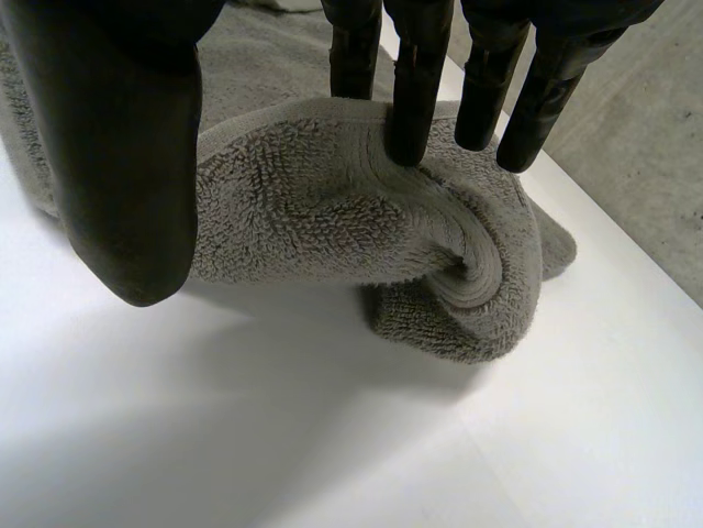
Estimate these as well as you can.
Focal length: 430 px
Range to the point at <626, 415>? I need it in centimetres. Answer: Looks like 38.7 cm.
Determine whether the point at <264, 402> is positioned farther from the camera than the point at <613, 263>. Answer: No.
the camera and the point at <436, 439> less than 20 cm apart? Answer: No.
